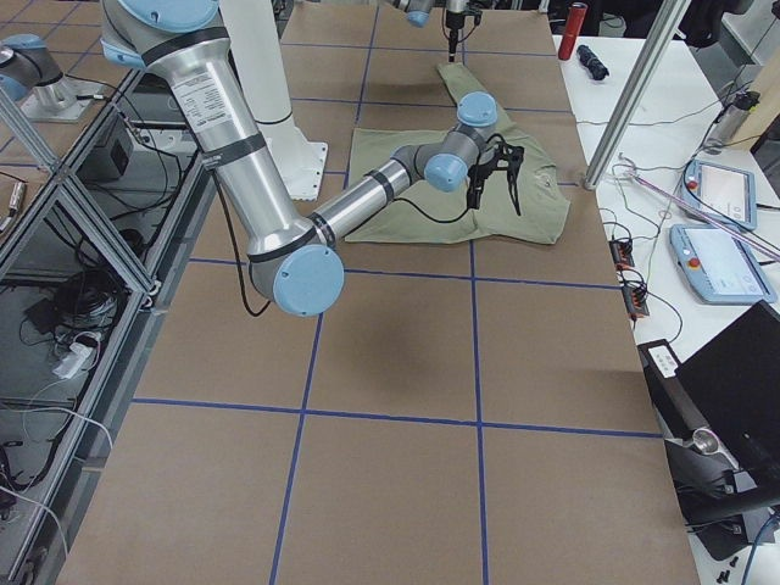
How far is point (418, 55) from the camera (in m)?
1.917
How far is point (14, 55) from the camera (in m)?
1.487
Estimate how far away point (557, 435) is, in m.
0.992
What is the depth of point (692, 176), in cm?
159.9
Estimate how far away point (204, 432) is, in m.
0.997
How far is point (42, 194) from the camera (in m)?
1.489
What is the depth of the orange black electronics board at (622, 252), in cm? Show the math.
Physical size ≈ 9.1 cm
Opposite edges: (619, 237), (625, 267)
Size in pixels = sqrt((625 - 619)^2 + (267 - 237)^2) = 31 px
Focal length ≈ 450 px
Depth = focal length * physical size / size in pixels = 450 * 9.1 / 31 = 132.1 cm
